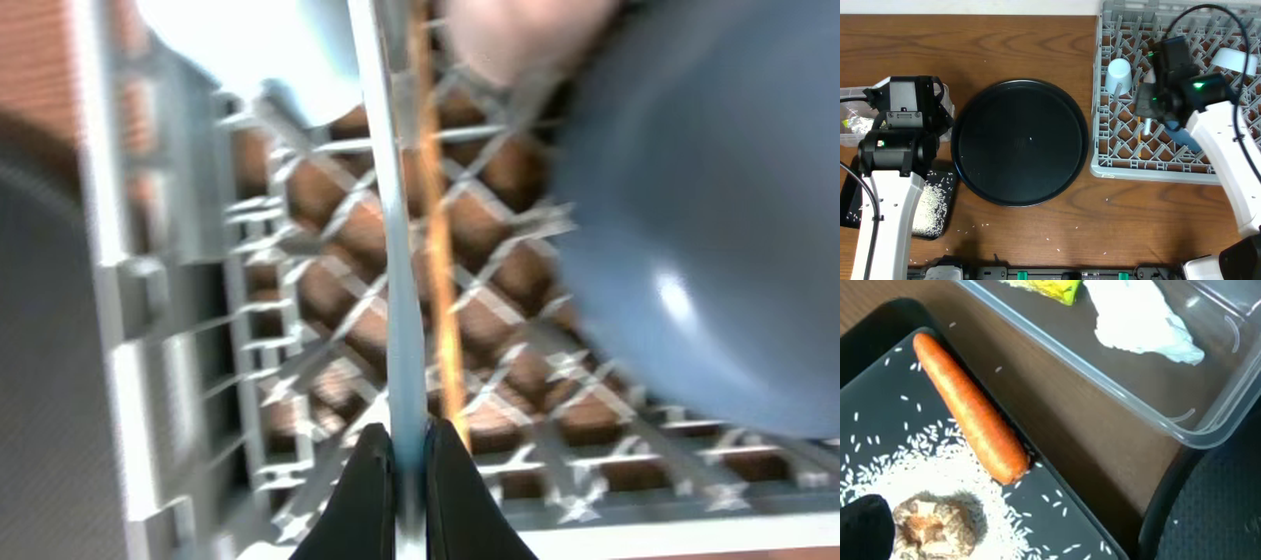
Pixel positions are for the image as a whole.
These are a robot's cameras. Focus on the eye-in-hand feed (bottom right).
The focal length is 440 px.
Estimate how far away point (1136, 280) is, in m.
0.33
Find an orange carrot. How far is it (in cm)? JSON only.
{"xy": [973, 404], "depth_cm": 31.5}
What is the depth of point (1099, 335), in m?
0.32
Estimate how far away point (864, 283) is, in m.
0.37
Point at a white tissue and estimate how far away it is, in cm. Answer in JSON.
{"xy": [1137, 320], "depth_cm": 31.3}
